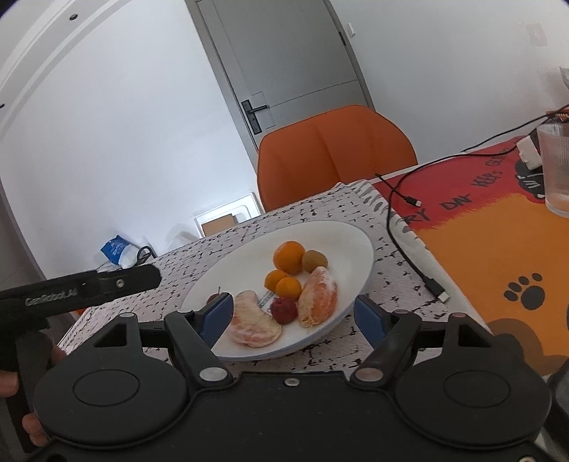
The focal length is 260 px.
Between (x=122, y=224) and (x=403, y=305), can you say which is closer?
(x=403, y=305)

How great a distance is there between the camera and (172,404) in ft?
0.140

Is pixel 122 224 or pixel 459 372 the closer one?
pixel 459 372

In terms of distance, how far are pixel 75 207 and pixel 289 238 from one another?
2341mm

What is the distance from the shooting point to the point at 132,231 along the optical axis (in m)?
1.847

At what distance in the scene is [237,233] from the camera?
0.514 m

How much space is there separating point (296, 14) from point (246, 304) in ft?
5.952

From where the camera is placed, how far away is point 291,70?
56.86 inches

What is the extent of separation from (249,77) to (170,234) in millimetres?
1252

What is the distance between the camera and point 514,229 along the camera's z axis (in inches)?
8.67

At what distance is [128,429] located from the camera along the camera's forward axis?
3.3 cm

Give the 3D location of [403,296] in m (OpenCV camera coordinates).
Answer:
(0.095, 0.053, 0.211)

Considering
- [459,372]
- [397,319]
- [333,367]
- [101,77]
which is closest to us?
[459,372]

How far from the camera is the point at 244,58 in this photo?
1399 mm

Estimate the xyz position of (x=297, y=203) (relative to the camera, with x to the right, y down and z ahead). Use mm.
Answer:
(11, -62, 529)

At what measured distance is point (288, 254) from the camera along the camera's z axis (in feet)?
0.951

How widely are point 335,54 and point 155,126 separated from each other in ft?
4.248
